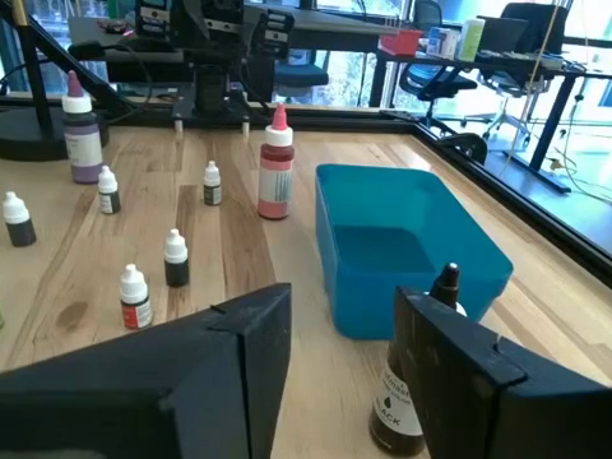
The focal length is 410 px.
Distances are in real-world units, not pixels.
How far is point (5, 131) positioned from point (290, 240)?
404mm

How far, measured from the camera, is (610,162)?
3.408 m

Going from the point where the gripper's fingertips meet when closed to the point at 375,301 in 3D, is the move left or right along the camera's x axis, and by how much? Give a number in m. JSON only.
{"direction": "right", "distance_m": 0.036}

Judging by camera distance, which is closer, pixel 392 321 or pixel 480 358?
pixel 480 358

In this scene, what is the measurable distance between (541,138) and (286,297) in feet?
11.589

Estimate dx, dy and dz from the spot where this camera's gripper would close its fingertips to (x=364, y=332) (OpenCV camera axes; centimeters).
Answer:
(3.1, 5.5, 19.1)

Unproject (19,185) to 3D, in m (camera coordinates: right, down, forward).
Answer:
(-0.317, -0.049, 0.457)

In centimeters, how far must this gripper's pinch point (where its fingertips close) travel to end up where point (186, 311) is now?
23.0

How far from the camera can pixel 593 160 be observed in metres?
3.407

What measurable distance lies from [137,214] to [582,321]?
42.6cm

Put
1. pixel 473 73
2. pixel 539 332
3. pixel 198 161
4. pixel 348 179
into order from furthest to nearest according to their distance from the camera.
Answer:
pixel 473 73
pixel 198 161
pixel 348 179
pixel 539 332

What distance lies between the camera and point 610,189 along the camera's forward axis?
289.9 cm

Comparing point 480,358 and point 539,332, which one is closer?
point 480,358

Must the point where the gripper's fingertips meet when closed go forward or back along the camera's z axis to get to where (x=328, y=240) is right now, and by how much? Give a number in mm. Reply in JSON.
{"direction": "forward", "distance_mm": 214}

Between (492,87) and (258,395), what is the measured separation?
388.5 centimetres

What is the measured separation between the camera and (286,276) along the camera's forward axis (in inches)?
14.23

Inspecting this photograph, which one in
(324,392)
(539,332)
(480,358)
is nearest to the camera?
(480,358)

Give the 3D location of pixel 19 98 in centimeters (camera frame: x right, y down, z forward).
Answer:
(-46.1, -21.0, 66.4)

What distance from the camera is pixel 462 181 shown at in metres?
0.591

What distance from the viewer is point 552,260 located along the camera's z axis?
1.399 ft

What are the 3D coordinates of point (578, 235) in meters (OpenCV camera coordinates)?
(0.294, 0.006, 0.442)

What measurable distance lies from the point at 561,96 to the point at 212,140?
10.001 ft

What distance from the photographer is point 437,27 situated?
2.321 m

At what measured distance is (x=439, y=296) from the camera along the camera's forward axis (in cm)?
20.0

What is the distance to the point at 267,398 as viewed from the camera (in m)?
0.075

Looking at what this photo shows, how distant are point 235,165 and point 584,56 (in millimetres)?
4053

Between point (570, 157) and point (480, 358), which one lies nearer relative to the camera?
point (480, 358)
